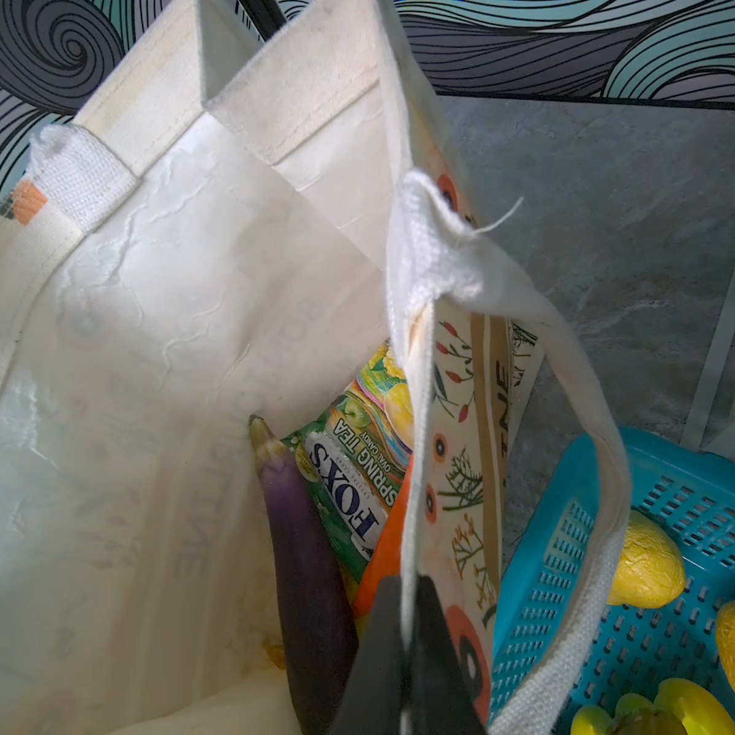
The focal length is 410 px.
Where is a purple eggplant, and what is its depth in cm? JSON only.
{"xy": [320, 641], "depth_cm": 24.7}
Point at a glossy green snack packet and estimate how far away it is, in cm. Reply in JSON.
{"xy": [353, 448], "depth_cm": 31.0}
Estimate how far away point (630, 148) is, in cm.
41.4
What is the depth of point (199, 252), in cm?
23.1
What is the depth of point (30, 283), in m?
0.200
